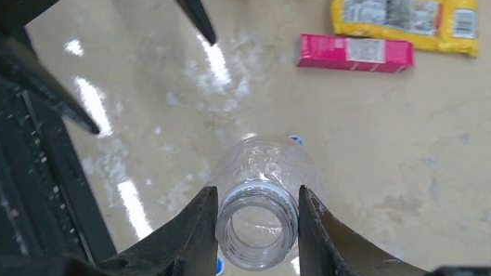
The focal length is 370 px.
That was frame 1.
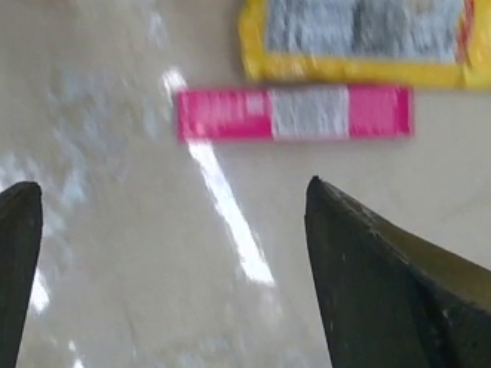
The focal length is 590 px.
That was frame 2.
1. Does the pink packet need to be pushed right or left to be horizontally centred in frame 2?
left
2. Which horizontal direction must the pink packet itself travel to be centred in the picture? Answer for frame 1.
left
